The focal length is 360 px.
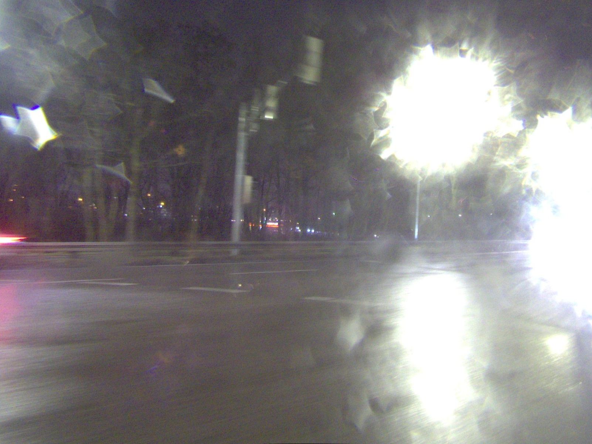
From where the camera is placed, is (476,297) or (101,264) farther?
(101,264)

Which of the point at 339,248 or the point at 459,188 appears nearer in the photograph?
the point at 339,248

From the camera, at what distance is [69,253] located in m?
13.2

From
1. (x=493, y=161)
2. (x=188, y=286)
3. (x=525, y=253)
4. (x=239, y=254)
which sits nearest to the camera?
(x=525, y=253)

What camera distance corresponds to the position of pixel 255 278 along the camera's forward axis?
9.56 meters

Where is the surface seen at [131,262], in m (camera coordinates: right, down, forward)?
(-5.81, 1.39, 13.13)

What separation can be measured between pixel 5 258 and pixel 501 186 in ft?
113

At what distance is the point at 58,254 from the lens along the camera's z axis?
1308 centimetres

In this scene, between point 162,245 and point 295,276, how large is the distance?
6.91m

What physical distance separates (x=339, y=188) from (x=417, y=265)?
8.90 meters

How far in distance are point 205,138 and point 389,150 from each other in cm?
1020

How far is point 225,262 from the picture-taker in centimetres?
1459

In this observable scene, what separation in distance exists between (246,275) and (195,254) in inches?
193

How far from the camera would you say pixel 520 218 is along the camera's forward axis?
261 inches

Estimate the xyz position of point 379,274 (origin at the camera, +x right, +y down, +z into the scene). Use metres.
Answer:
(2.45, 1.47, 10.52)

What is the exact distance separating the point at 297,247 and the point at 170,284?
8569mm

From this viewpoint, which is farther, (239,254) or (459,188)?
(459,188)

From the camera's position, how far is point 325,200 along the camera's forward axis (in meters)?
27.4

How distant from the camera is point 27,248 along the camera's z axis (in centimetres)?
984

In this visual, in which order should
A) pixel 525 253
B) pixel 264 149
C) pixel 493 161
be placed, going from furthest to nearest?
pixel 493 161 → pixel 264 149 → pixel 525 253

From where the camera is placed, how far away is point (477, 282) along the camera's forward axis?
921 cm

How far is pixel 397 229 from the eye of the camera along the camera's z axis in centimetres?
2553

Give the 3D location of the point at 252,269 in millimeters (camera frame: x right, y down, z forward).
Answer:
(-1350, 1422, 11298)
